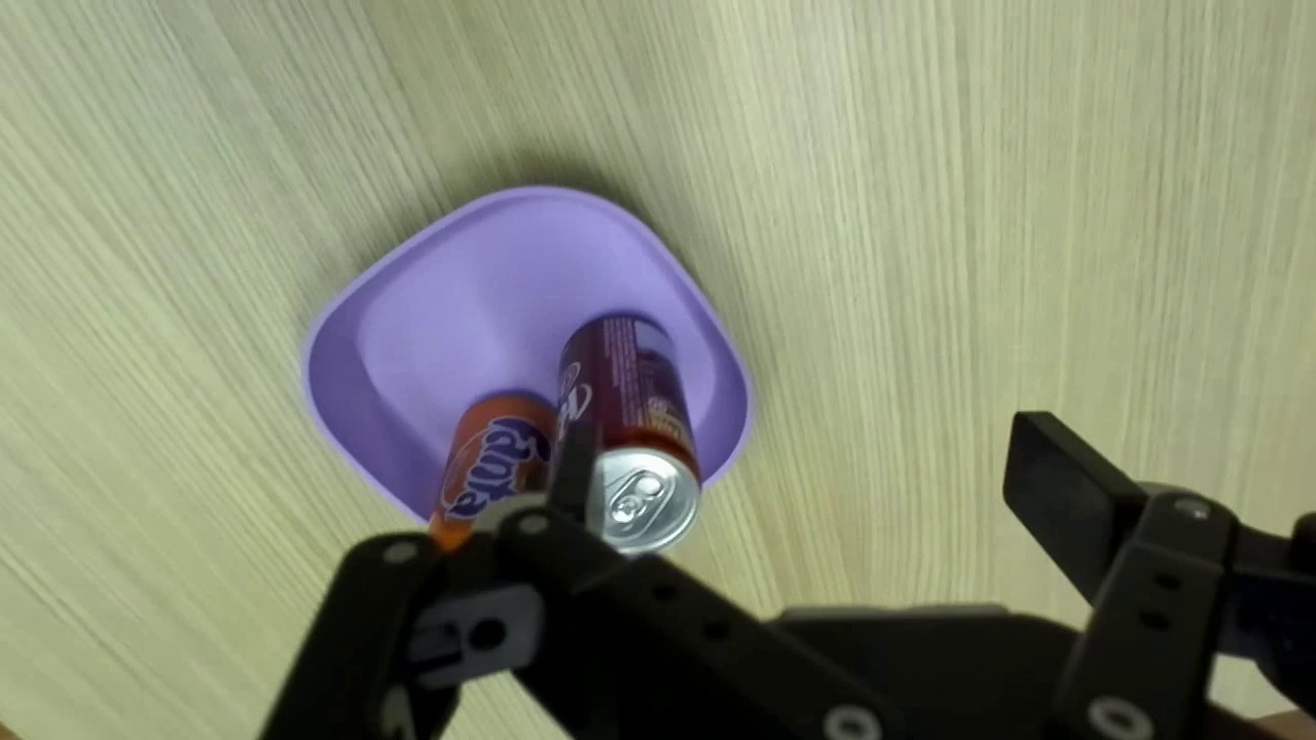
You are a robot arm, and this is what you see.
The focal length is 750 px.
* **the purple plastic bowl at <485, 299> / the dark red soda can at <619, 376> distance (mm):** 85
